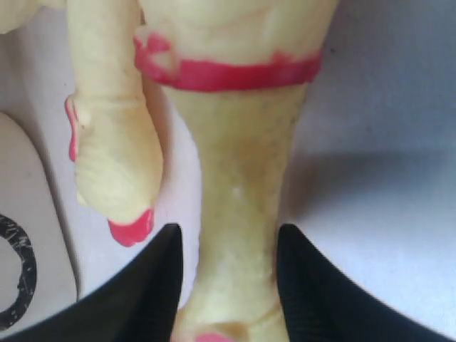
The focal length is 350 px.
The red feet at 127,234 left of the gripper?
Yes
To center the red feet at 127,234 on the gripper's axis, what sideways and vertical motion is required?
It's 5 cm left and 2 cm down.
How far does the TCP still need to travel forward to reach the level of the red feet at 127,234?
4 cm in the pointing direction.
